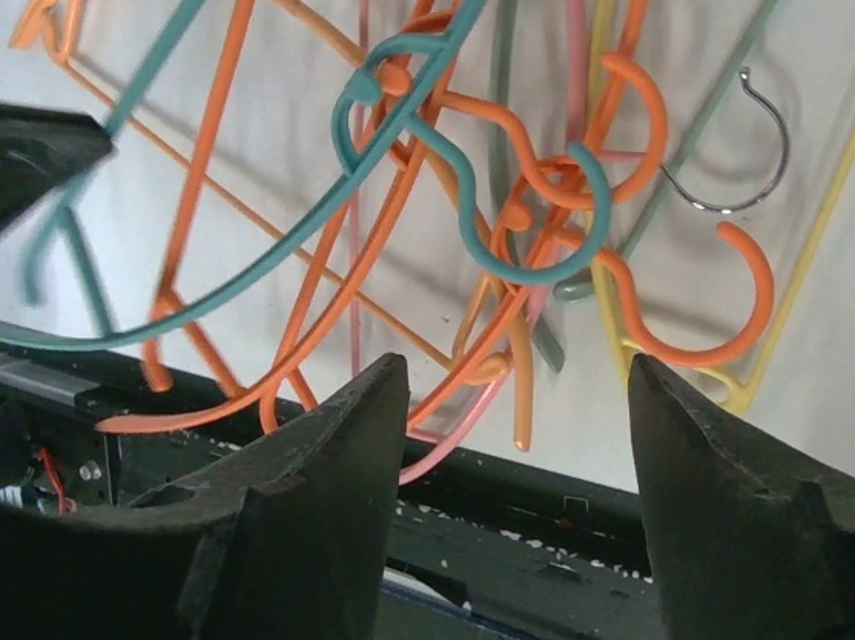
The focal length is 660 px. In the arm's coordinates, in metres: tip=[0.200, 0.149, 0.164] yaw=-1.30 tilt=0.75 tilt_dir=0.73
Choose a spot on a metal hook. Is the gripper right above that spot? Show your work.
Metal hook: at (703, 204)
Where the gripper would land: (656, 249)
Offset right in the picture ≈ 0.019 m
Offset up in the picture ≈ 0.022 m
Picture right, in the arm's axes = (cos(yaw), sin(yaw)) = (cos(-1.30), sin(-1.30)) = (0.267, -0.964)
Picture up, in the arm's axes = (-sin(yaw), cos(yaw)) = (0.964, 0.267)
Move = offset right × picture right + offset up × picture up = 0.019 × (0.267, -0.964) + 0.022 × (0.964, 0.267) = (0.026, -0.012) m
Target = tip + move = (0.200, 0.149) + (0.026, -0.012) = (0.226, 0.137) m
Distance to move = √(0.026² + (-0.012)²) = 0.029 m
Lined up (within 0.02 m)? 0.029 ≥ 0.02, so no
